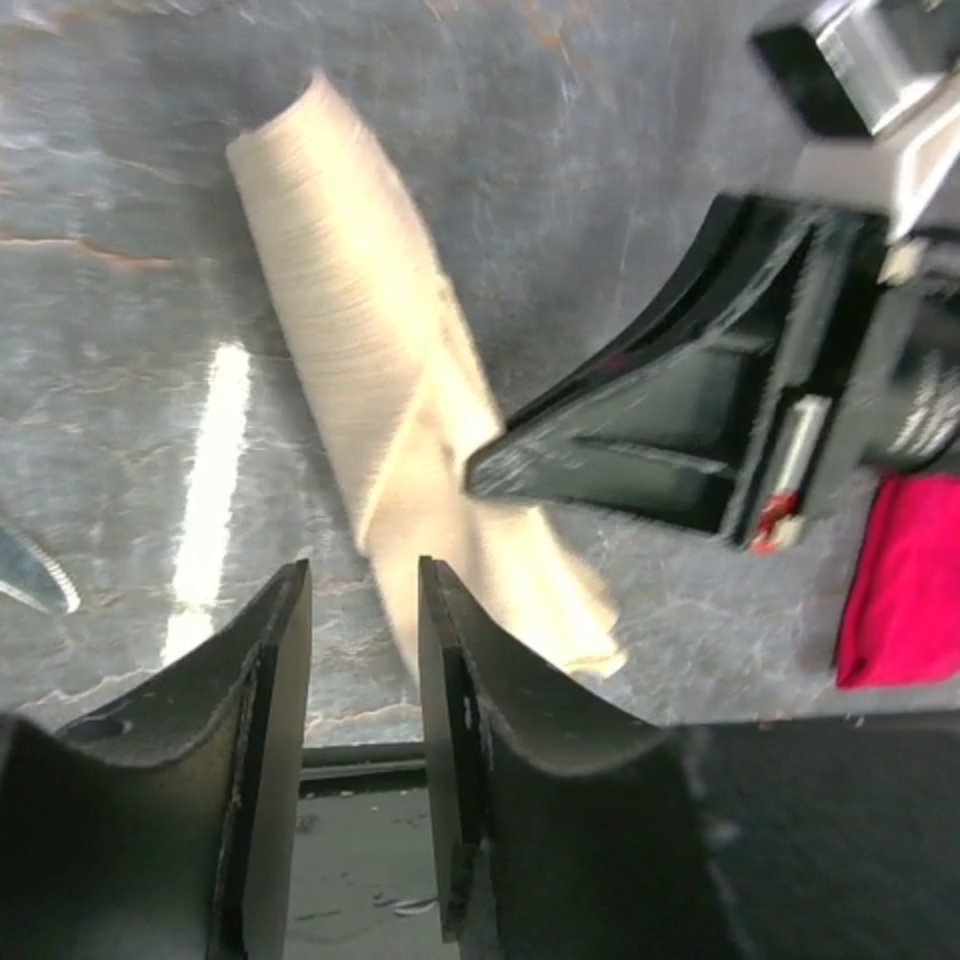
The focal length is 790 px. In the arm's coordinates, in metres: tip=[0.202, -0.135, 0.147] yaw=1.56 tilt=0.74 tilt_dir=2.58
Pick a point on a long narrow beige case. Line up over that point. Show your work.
Long narrow beige case: pixel (367, 305)
Spot straight below the gripper: (189, 440)
Gap right in the picture ~ 0.038 m
Gap up in the picture ~ 0.047 m
Picture right, in the arm's axes = (cos(yaw), sin(yaw)) = (cos(1.56), sin(1.56)) = (0.011, 1.000)
Picture up, in the arm's axes = (-sin(yaw), cos(yaw)) = (-1.000, 0.011)
Move = gap right * picture right + gap up * picture up = 0.038 * (0.011, 1.000) + 0.047 * (-1.000, 0.011) = (-0.047, 0.039) m
New position = tip + move = (0.202, -0.135) + (-0.047, 0.039) = (0.155, -0.096) m
Length of the move = sqrt((-0.047)**2 + 0.039**2) = 0.061 m
Lined up to begin with (within 0.02 m)? 0.061 >= 0.02, so no
